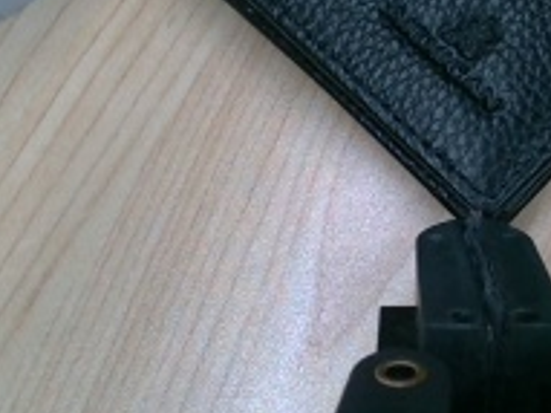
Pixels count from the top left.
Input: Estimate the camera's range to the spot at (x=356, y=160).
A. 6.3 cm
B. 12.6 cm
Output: B.
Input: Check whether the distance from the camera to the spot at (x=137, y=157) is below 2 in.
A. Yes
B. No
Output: B.
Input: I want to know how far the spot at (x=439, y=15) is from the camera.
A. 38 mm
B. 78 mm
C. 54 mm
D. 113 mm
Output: D.
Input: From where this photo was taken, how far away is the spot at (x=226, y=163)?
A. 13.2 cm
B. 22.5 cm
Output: A.
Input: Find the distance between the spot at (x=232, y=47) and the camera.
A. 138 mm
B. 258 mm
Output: A.
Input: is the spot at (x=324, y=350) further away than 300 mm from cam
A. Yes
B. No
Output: B.
